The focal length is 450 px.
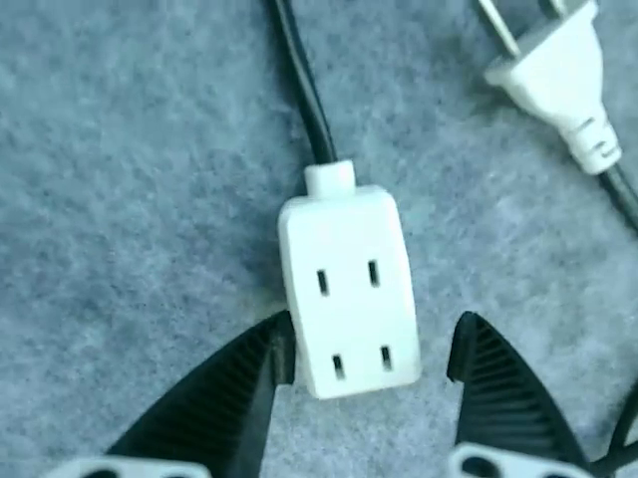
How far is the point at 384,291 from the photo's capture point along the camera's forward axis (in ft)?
0.357

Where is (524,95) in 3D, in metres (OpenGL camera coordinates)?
(0.046, 0.034, -0.107)

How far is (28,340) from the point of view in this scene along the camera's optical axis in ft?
0.436

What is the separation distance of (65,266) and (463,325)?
110mm

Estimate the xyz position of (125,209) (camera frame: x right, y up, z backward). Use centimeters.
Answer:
(-5.5, 0.8, -12.1)

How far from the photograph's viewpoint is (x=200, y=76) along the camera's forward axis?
0.111m

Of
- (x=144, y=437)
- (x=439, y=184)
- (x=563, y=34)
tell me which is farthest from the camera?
(x=439, y=184)

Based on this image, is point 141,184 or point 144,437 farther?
point 141,184

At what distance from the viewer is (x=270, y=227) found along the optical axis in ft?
0.410

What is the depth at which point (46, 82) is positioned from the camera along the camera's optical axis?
11.1 cm

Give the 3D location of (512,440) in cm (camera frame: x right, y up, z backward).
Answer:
(3.3, -3.6, -8.1)

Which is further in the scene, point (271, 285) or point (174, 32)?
point (271, 285)

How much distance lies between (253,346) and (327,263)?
0.087 ft

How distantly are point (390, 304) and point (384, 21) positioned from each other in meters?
0.068

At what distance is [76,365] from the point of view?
5.38 inches

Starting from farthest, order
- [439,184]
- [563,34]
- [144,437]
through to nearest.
1. [439,184]
2. [563,34]
3. [144,437]

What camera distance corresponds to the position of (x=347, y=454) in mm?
152

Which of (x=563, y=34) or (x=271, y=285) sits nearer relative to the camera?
(x=563, y=34)

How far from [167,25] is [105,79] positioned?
0.067 ft

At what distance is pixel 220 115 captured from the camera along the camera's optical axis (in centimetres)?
11.4

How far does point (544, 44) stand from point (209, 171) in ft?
0.280

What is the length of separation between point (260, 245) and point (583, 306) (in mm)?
98

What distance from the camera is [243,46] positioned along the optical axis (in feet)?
0.360
